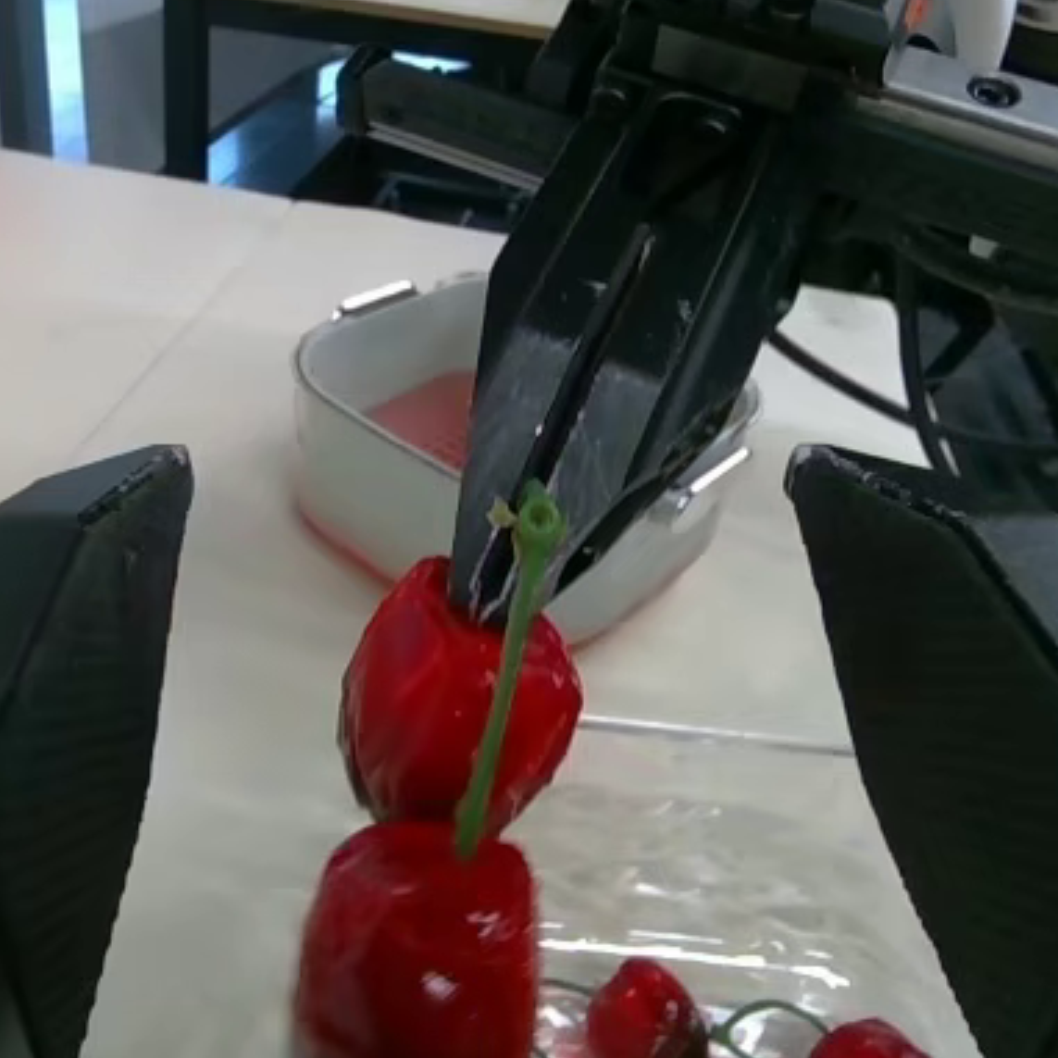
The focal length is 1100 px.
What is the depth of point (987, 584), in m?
0.068
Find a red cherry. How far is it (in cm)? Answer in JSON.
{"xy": [645, 1023], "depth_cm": 24.8}
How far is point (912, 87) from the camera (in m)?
0.128
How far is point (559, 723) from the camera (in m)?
0.098
